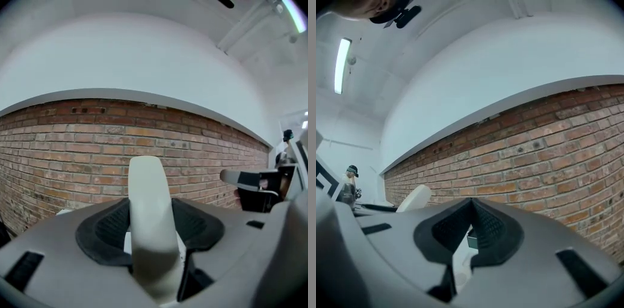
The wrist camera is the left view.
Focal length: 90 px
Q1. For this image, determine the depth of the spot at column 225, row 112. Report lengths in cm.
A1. 55 centimeters.

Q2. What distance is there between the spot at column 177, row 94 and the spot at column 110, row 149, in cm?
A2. Roughly 49 centimeters.

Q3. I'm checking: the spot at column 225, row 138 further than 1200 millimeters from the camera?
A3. No

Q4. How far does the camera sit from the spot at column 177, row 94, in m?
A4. It's 0.44 meters away.

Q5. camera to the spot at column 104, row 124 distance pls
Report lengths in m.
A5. Close to 0.48 meters.

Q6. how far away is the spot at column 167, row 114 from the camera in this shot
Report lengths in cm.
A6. The spot at column 167, row 114 sits about 58 centimeters away.

